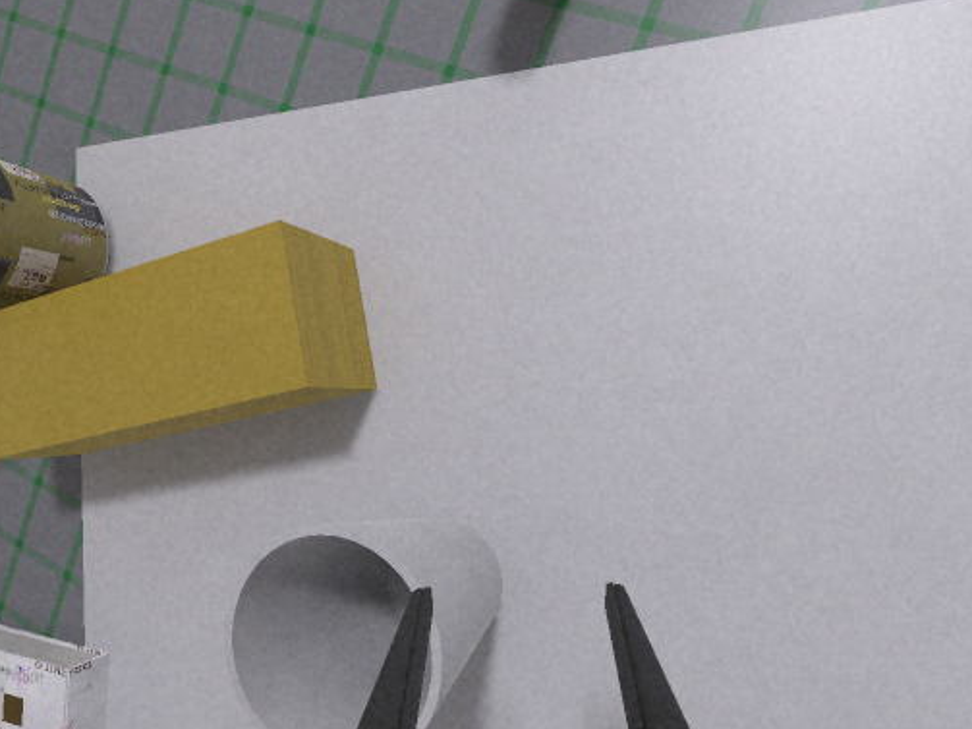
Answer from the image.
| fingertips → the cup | 0.140 m. |
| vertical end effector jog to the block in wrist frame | 0.005 m up. |
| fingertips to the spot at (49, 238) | 0.198 m to the left, then 0.035 m up, then 0.192 m forward. |
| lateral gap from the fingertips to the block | 0.127 m to the left. |
